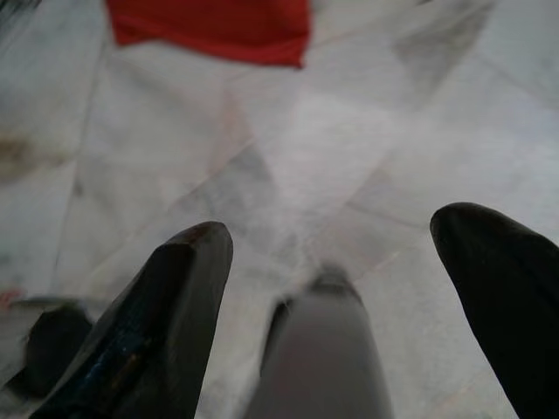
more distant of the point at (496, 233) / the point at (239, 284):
the point at (239, 284)
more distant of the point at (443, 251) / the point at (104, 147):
the point at (104, 147)
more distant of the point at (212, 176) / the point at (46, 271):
the point at (46, 271)
